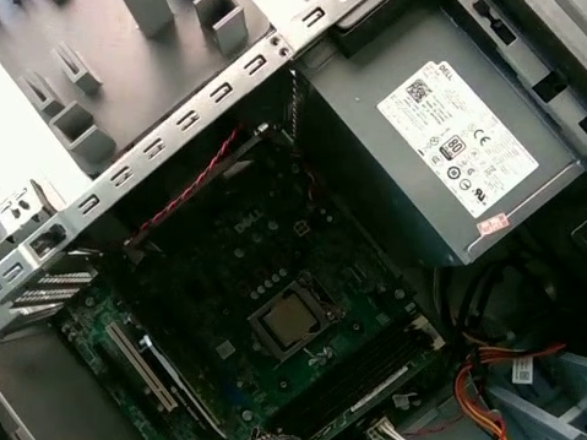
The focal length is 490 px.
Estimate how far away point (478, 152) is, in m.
0.248
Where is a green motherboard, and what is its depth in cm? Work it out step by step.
Location: (257, 313)
Endpoints: (135, 426), (372, 241)
Size in pixels = √((372 − 135)² + (426 − 241)²) = 301 px
Actual size ≈ 24.7 cm
Depth = focal length × actual size / size in pixels = 490 × 24.7 / 301 = 40.2 cm
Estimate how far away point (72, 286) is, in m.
0.377
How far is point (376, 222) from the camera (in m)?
0.359
